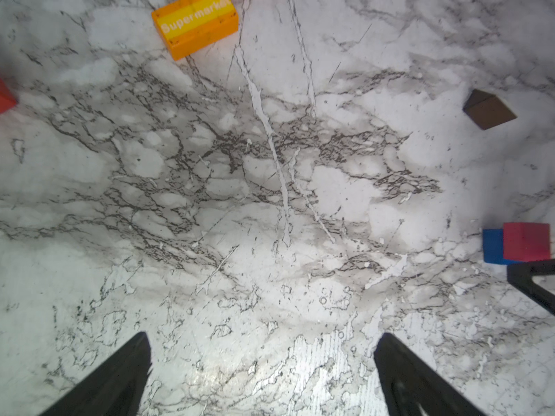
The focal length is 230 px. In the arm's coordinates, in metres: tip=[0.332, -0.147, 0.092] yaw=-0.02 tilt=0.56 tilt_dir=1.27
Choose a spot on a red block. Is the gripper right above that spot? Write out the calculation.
Red block: at (527, 244)
Spot straight below the gripper: (240, 292)
Error right in the picture: about 0.229 m
Error up in the picture: about 0.033 m
Picture right, in the arm's axes = (cos(yaw), sin(yaw)) = (cos(-0.02), sin(-0.02)) = (1.000, -0.020)
Picture up, in the arm's axes = (-sin(yaw), cos(yaw)) = (0.020, 1.000)
Move = error right * picture right + error up * picture up = 0.229 * (1.000, -0.020) + 0.033 * (0.020, 1.000) = (0.230, 0.028) m
Target = tip + move = (0.332, -0.147) + (0.230, 0.028) = (0.562, -0.119) m
Length of the move = sqrt(0.230^2 + 0.028^2) = 0.232 m
Lined up (within 0.02 m)? 0.232 >= 0.02, so no
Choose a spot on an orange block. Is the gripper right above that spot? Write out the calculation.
Orange block: at (194, 23)
Spot straight below the gripper: (240, 292)
Error right in the picture: about -0.036 m
Error up in the picture: about 0.186 m
Picture right, in the arm's axes = (cos(yaw), sin(yaw)) = (cos(-0.02), sin(-0.02)) = (1.000, -0.020)
Picture up, in the arm's axes = (-sin(yaw), cos(yaw)) = (0.020, 1.000)
Move = error right * picture right + error up * picture up = -0.036 * (1.000, -0.020) + 0.186 * (0.020, 1.000) = (-0.032, 0.187) m
Target = tip + move = (0.332, -0.147) + (-0.032, 0.187) = (0.300, 0.040) m
Length of the move = sqrt((-0.032)^2 + 0.187^2) = 0.190 m
Lined up (within 0.02 m)? 0.190 >= 0.02, so no
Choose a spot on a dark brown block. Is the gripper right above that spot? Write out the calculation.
Dark brown block: at (485, 109)
Spot straight below the gripper: (240, 292)
Error right in the picture: about 0.217 m
Error up in the picture: about 0.146 m
Picture right, in the arm's axes = (cos(yaw), sin(yaw)) = (cos(-0.02), sin(-0.02)) = (1.000, -0.020)
Picture up, in the arm's axes = (-sin(yaw), cos(yaw)) = (0.020, 1.000)
Move = error right * picture right + error up * picture up = 0.217 * (1.000, -0.020) + 0.146 * (0.020, 1.000) = (0.220, 0.142) m
Target = tip + move = (0.332, -0.147) + (0.220, 0.142) = (0.552, -0.005) m
Length of the move = sqrt(0.220^2 + 0.142^2) = 0.262 m
Lined up (within 0.02 m)? 0.262 >= 0.02, so no
